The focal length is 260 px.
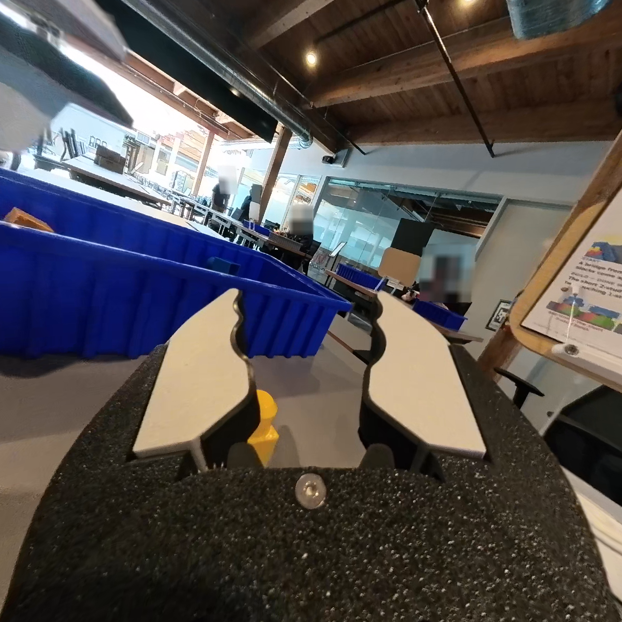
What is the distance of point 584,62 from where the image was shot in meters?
2.453

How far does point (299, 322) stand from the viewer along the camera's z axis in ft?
1.175

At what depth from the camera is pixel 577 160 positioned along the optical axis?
2.890 metres

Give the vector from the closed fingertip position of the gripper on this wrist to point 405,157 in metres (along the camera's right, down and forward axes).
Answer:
(1.617, -2.615, 4.323)

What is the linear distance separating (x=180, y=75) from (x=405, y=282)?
4.878 m

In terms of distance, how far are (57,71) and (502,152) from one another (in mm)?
4651

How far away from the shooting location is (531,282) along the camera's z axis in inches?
14.23

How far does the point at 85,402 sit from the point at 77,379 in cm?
2.8

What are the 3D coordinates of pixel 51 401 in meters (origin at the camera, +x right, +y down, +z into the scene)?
(-0.174, 0.061, 0.175)

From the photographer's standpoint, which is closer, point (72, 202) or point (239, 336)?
point (239, 336)

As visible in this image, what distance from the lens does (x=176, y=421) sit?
0.065 metres

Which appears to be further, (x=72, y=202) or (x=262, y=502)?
(x=72, y=202)

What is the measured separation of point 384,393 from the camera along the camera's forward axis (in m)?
0.072

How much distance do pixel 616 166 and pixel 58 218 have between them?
2.921 metres

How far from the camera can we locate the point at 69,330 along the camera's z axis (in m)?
0.209

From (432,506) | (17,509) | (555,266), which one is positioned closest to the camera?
(432,506)

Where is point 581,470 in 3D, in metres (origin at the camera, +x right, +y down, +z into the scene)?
(0.938, 0.553, 0.907)

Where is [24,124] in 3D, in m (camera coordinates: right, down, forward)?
(-0.151, -0.098, 0.137)

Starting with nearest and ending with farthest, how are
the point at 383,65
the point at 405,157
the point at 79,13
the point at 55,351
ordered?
the point at 79,13 < the point at 55,351 < the point at 383,65 < the point at 405,157

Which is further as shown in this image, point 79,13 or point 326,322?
point 326,322

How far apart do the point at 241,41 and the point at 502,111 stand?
12.021 ft

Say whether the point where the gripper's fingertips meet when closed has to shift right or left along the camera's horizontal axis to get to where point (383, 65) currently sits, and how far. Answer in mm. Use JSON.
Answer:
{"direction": "right", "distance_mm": 934}

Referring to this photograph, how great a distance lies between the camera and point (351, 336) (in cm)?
61.4

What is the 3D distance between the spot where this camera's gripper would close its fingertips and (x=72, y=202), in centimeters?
40.5

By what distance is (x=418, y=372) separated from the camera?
0.079 m

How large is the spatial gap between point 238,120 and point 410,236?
174.19 inches

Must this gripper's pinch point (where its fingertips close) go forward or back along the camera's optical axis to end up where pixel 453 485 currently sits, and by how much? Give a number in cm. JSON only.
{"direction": "back", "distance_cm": 9.0}
